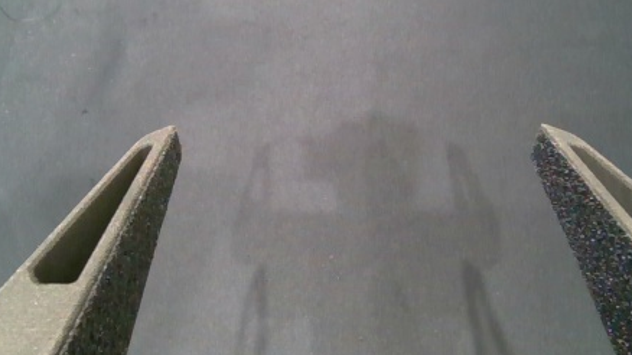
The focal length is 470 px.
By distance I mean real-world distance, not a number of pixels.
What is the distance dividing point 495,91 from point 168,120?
0.181 m

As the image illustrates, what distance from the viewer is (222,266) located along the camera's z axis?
229mm

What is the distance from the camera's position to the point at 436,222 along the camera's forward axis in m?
0.229

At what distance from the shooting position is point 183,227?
0.237 m

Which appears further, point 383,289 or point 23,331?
point 383,289

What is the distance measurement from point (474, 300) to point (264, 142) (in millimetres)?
130

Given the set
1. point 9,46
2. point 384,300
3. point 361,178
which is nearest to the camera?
point 384,300

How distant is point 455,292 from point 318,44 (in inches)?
6.11

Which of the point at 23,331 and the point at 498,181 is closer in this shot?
the point at 23,331

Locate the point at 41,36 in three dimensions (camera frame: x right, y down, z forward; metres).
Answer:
(-0.173, -0.089, 0.289)

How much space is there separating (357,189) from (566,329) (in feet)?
0.369

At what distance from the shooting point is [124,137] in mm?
259

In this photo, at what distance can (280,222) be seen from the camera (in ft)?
0.770

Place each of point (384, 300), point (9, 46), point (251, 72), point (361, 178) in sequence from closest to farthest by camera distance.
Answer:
point (384, 300)
point (361, 178)
point (251, 72)
point (9, 46)

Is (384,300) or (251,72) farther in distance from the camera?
(251,72)

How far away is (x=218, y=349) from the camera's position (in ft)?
0.706

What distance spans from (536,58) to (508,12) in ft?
0.112

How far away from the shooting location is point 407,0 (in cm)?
27.9

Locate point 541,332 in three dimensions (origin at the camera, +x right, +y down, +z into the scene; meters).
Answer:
(0.099, 0.068, 0.208)

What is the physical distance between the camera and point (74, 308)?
0.239ft

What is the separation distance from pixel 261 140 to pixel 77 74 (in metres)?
0.124

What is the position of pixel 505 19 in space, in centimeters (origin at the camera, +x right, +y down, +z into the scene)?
(11.0, -9.2, 26.9)

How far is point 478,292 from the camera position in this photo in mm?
216
